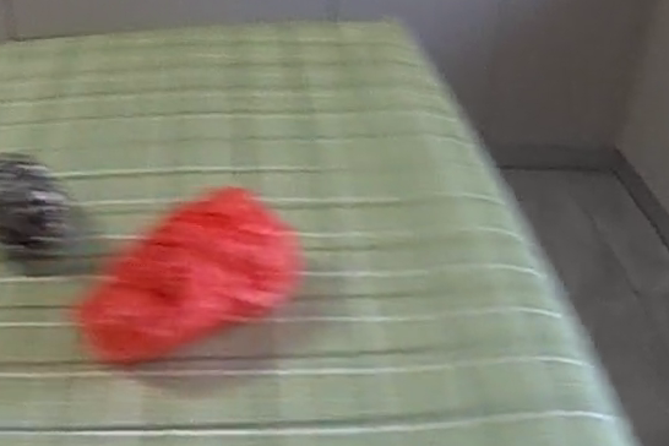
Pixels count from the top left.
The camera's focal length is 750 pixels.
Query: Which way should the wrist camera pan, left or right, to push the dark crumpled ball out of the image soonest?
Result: right
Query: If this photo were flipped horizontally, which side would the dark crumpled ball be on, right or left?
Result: right
